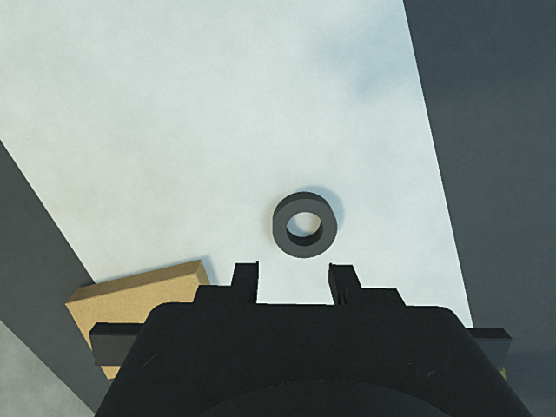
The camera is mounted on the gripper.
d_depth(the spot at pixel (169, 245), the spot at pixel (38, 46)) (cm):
6.2
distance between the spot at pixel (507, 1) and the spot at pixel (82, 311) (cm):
42.8
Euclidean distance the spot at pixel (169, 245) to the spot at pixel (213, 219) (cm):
4.9
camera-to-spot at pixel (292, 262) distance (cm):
33.7
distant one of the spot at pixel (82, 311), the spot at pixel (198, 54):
spot at pixel (82, 311)
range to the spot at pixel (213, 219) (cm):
32.0
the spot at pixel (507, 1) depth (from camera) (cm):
26.1
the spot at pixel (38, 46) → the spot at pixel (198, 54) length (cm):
11.9
